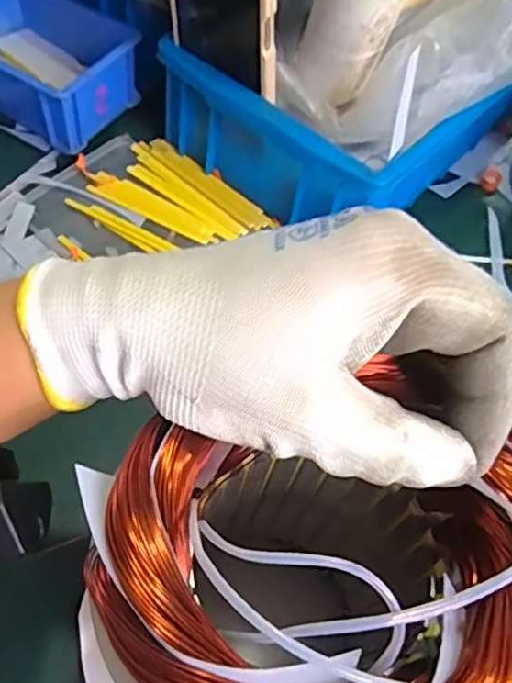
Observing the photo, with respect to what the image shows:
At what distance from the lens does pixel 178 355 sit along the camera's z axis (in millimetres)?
183

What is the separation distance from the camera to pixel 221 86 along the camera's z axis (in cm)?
48.2

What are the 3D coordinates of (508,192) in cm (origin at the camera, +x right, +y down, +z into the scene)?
(19.6, -11.0, 57.5)

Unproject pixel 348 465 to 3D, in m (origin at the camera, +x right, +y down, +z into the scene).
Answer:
(0.026, 0.037, 0.182)

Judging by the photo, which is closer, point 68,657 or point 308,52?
point 68,657

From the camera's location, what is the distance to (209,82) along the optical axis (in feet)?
1.581

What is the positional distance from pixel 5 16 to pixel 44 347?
0.491 meters

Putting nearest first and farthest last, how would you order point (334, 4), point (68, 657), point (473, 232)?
point (68, 657), point (334, 4), point (473, 232)

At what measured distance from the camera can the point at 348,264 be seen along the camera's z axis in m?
0.177

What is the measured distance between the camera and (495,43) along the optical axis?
0.467 metres

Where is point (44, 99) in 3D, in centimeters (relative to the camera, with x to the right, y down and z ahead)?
(-16.1, -17.5, 49.5)

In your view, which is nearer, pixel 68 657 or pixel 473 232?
pixel 68 657

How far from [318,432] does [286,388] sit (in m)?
0.016

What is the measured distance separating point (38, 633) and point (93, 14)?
489 millimetres

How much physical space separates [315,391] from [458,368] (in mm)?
44

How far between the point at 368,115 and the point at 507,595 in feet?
1.247

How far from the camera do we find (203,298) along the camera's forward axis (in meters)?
0.185

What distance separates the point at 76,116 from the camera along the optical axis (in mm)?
504

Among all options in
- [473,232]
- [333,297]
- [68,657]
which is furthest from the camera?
[473,232]

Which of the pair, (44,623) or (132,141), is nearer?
(44,623)

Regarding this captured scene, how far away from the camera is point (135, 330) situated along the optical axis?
0.187 m

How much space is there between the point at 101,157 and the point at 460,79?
26.4cm

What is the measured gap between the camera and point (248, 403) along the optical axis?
17.8 centimetres
